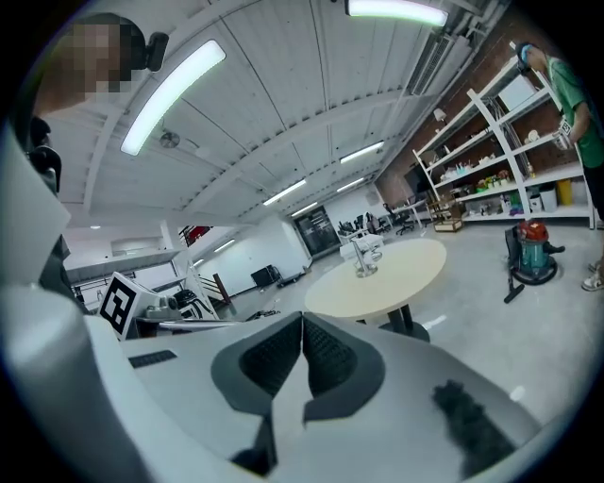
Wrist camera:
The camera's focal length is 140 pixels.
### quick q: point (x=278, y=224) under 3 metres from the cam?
nope

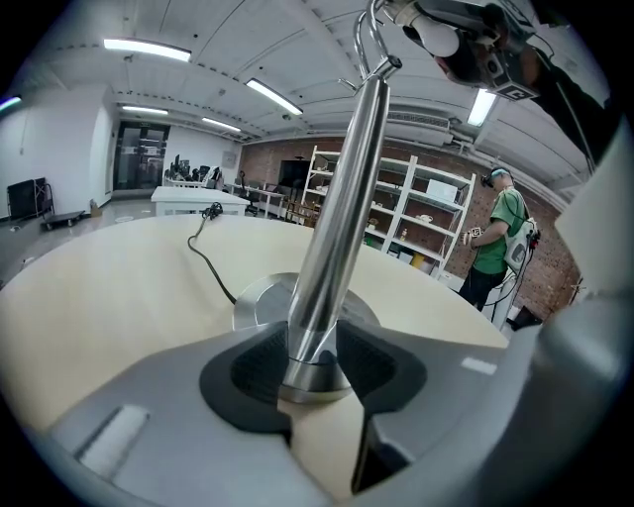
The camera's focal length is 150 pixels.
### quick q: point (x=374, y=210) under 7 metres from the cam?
yep

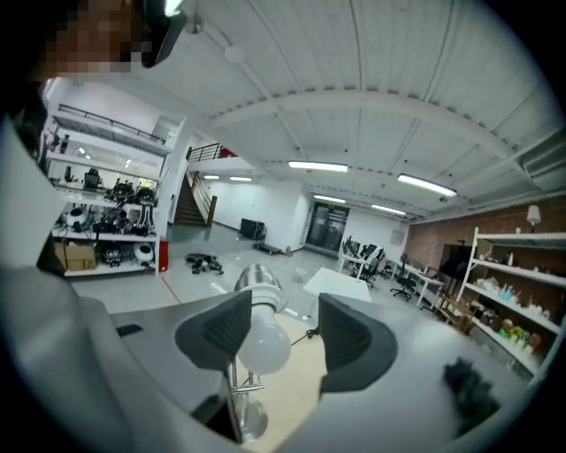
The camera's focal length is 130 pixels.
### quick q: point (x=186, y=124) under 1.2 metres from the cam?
nope

